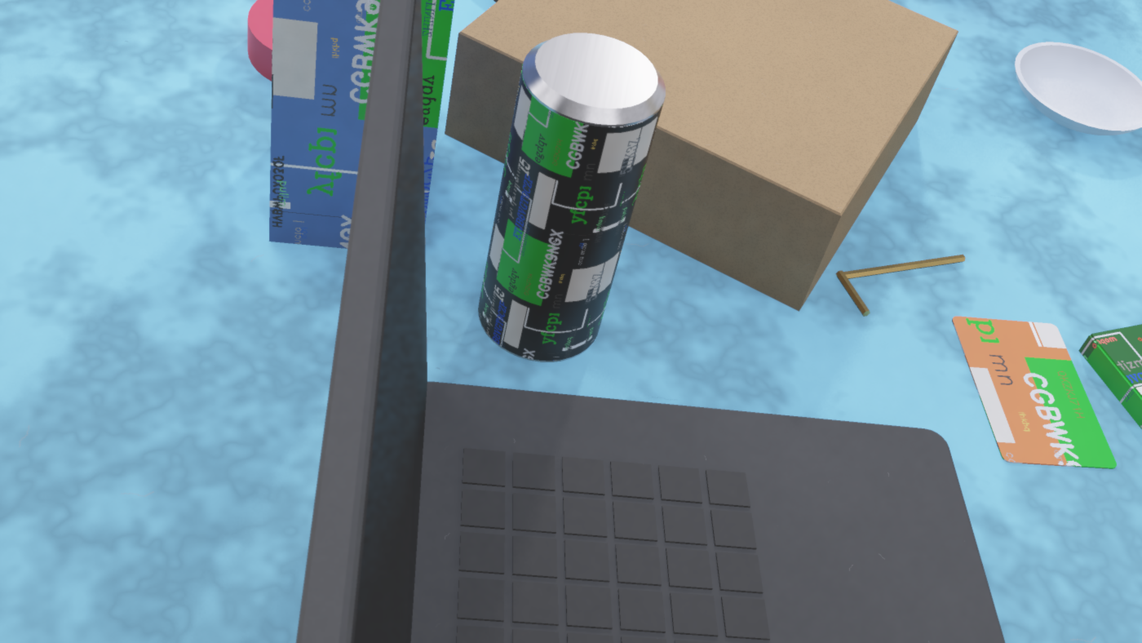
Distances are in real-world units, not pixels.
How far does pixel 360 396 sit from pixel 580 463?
260mm

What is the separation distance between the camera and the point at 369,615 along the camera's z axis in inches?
9.99

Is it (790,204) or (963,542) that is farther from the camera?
(790,204)

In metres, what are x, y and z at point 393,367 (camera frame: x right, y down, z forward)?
(-0.041, 0.011, 0.304)

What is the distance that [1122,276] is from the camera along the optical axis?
661mm

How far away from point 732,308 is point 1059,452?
0.508 ft

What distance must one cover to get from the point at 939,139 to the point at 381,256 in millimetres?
512

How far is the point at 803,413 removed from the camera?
0.56 m

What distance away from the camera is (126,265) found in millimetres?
545

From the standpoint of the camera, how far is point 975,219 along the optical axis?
672mm

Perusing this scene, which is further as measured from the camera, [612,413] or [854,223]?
[854,223]

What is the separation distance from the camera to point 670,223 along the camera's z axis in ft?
1.98

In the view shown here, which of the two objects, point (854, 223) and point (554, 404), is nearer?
point (554, 404)

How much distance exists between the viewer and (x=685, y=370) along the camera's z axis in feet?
1.84

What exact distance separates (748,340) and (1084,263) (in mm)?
203

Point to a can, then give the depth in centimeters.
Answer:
(567, 192), 47.7 centimeters

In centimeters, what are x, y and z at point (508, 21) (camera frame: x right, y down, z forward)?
(-2.9, -14.1, 61.1)

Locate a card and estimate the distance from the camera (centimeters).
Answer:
(1032,394), 58.8 centimeters

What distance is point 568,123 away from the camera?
0.46 meters
